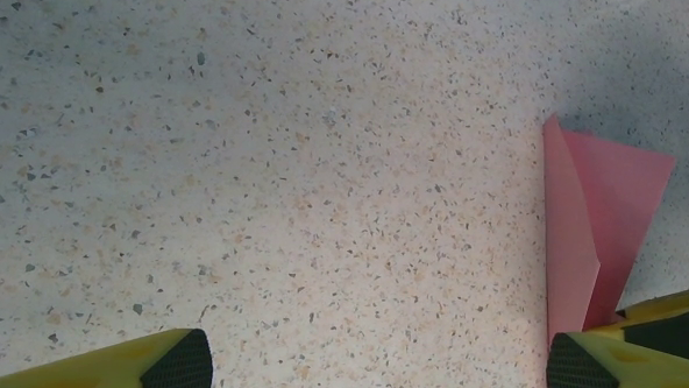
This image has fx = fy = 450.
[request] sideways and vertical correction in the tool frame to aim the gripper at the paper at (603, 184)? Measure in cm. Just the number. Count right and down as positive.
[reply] (14.7, 6.0)
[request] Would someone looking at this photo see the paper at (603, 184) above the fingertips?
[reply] yes
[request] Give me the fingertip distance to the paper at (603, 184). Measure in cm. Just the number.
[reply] 25.5
